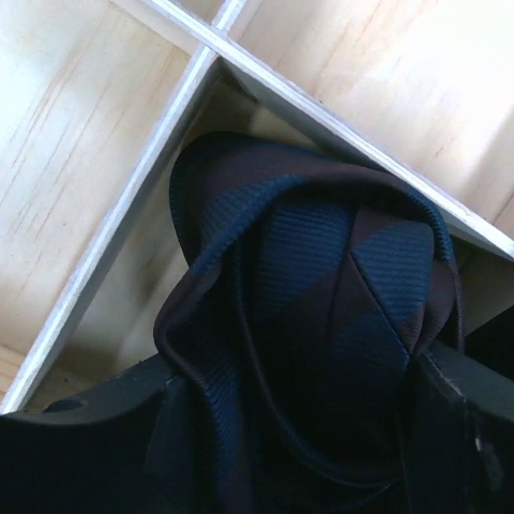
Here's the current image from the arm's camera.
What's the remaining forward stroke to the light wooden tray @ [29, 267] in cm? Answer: 0.5 cm from the fingertips.
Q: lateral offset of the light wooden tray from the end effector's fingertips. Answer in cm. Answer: Just about 8.3 cm to the left.
